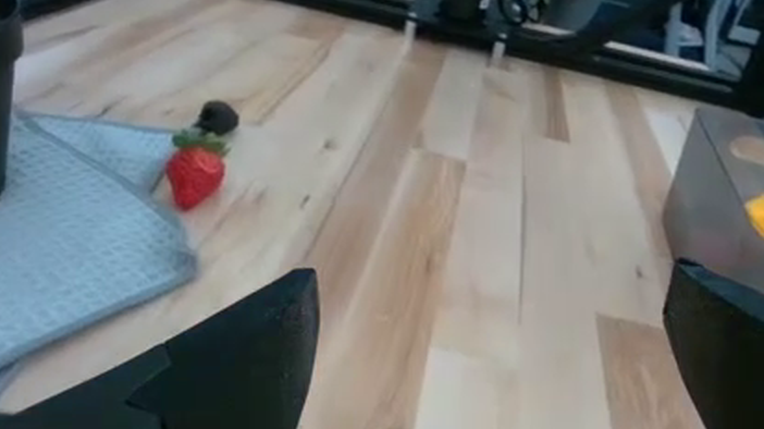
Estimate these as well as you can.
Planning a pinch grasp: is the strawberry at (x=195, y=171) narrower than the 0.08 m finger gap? yes
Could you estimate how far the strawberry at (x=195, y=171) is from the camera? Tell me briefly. The camera is separated from the strawberry at (x=195, y=171) by 35.2 cm.
